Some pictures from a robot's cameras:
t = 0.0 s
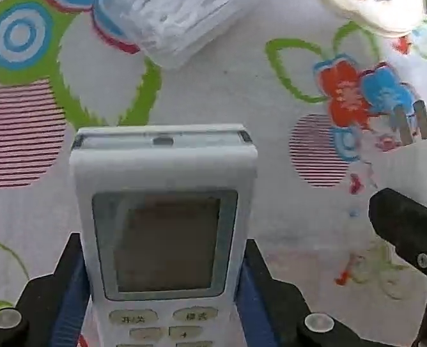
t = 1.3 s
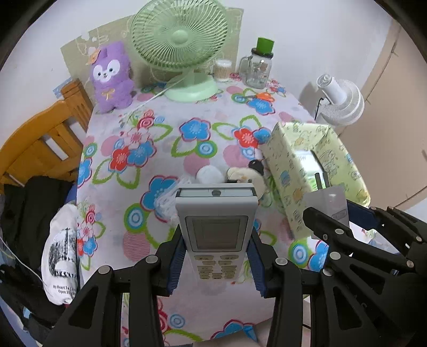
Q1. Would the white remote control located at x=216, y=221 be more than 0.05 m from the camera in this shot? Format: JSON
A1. {"value": true}

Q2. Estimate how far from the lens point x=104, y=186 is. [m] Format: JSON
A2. {"value_m": 0.299}

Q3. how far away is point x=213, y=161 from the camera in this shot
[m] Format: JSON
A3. {"value_m": 0.339}

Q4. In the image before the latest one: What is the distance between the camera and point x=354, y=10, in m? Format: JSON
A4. {"value_m": 0.208}

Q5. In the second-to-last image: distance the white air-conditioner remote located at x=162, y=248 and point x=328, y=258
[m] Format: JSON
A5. {"value_m": 0.119}

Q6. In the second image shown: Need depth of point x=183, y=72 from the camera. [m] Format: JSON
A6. {"value_m": 0.397}

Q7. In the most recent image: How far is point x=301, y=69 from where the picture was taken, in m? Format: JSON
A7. {"value_m": 0.572}

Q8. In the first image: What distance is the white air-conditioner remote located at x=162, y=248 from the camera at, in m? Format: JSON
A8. {"value_m": 0.095}

